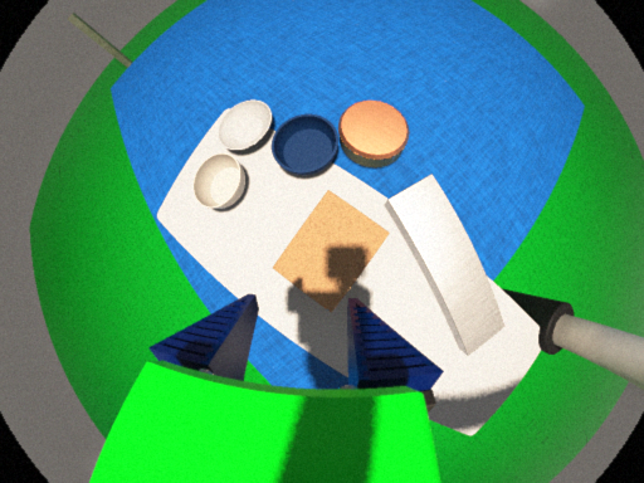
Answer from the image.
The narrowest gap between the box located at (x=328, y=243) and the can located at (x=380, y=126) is 5.4 cm.
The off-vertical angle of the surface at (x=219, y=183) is 88 degrees.
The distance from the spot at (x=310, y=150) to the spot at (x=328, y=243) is 12.9 cm.
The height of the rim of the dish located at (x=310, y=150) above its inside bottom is 2.3 cm.
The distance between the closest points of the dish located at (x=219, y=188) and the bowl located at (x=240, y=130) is 1.0 cm.
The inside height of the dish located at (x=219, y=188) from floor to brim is 3.0 cm.
